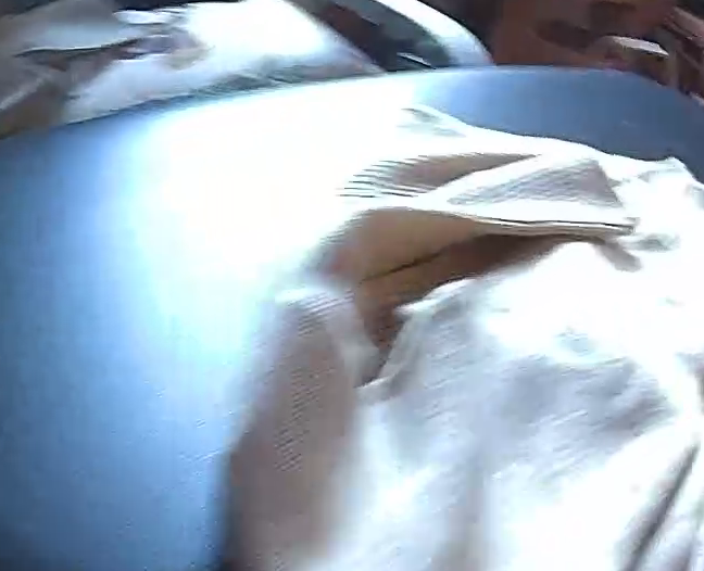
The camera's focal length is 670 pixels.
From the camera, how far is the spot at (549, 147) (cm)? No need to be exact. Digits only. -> 46
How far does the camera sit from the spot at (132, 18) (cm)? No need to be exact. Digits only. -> 77
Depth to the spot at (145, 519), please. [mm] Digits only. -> 230
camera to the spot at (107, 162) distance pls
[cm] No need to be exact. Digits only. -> 41
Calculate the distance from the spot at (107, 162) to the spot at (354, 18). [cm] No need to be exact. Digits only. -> 57
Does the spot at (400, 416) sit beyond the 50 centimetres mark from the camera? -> no
